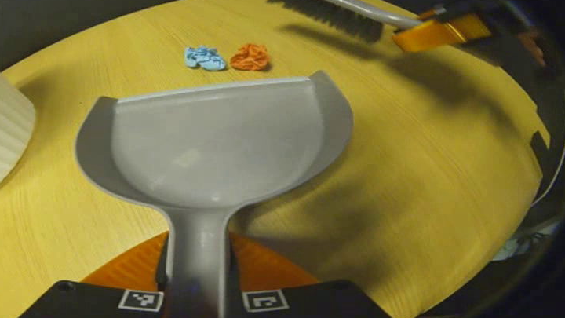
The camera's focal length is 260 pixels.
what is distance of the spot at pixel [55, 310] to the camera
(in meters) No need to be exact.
Around 0.04 m.

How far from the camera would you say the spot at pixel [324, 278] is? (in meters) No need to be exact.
It's about 0.15 m away.

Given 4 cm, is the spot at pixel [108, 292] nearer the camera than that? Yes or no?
No

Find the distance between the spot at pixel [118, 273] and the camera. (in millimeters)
76 mm.

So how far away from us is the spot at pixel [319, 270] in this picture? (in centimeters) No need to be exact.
About 15 cm from the camera.

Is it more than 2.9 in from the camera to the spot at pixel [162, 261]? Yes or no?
Yes

